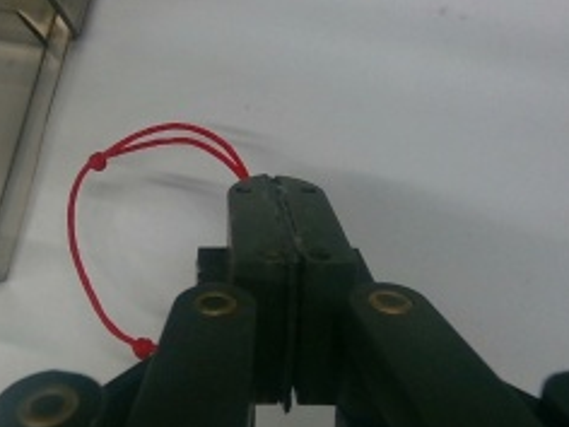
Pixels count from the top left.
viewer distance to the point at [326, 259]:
77 mm
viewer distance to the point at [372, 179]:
136 mm
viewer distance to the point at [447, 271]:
133 mm
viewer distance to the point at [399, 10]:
144 mm
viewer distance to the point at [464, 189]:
136 mm
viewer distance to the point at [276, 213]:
86 mm
